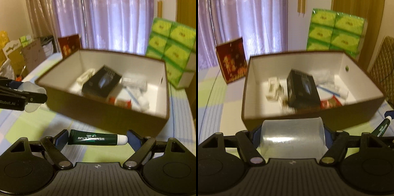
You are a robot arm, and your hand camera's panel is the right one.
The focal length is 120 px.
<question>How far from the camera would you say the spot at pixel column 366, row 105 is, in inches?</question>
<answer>9.7 inches</answer>
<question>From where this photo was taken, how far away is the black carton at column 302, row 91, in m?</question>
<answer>0.328 metres</answer>
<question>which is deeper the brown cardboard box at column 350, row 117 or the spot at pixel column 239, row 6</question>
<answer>The spot at pixel column 239, row 6</answer>
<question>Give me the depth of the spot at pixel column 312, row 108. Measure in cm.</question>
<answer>33.6 centimetres</answer>
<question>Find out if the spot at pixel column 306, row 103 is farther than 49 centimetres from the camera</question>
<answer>No</answer>
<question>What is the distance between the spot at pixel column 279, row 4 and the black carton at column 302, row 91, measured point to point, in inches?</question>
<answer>47.7 inches</answer>
